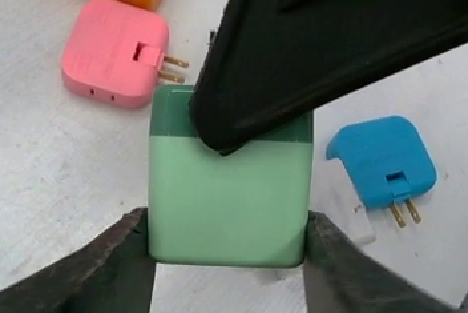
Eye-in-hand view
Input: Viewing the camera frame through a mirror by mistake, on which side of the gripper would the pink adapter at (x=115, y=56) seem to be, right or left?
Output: right
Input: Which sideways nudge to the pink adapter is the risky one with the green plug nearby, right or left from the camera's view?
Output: right
